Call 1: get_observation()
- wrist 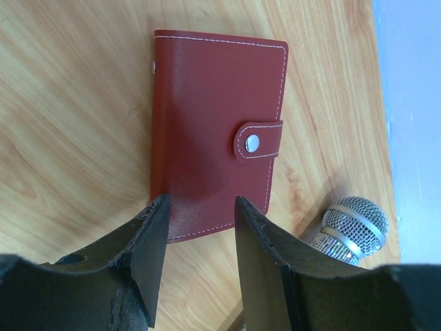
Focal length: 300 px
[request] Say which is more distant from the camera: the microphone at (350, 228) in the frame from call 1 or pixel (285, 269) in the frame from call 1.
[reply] Looking at the microphone at (350, 228) in the frame from call 1 and pixel (285, 269) in the frame from call 1, the one further back is the microphone at (350, 228) in the frame from call 1.
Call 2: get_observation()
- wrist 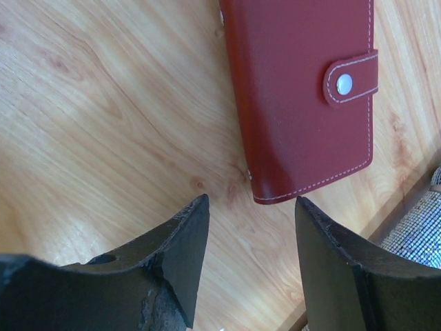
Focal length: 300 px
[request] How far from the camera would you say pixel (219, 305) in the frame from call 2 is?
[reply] The camera is separated from pixel (219, 305) in the frame from call 2 by 7 in.
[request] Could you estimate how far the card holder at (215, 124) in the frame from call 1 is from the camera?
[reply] The distance from the camera to the card holder at (215, 124) in the frame from call 1 is 6 in.
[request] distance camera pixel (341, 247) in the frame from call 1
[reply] Pixel (341, 247) in the frame from call 1 is at a depth of 9 in.
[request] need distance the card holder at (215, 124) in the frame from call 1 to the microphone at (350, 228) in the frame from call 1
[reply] The segment joining the card holder at (215, 124) in the frame from call 1 and the microphone at (350, 228) in the frame from call 1 has a length of 6 in.
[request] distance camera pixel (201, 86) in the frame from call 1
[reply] By my estimate, pixel (201, 86) in the frame from call 1 is 5 in from the camera.
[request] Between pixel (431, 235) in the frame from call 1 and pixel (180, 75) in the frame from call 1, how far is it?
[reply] As the crow flies, pixel (180, 75) in the frame from call 1 to pixel (431, 235) in the frame from call 1 is 16 in.
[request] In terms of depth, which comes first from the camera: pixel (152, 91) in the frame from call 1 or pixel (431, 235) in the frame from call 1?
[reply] Comparing how far pixel (152, 91) in the frame from call 1 and pixel (431, 235) in the frame from call 1 are from the camera, the nearer is pixel (152, 91) in the frame from call 1.
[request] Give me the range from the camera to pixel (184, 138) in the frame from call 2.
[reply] Measured from the camera, pixel (184, 138) in the frame from call 2 is 6 in away.
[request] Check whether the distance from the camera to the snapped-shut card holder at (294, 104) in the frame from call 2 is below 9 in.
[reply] yep
